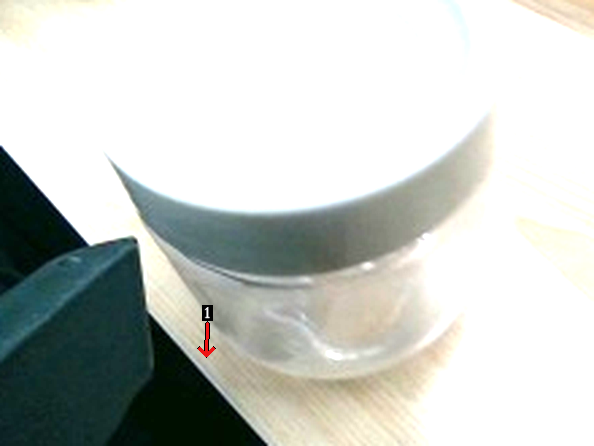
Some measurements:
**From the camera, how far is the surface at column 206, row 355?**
~17.4 cm

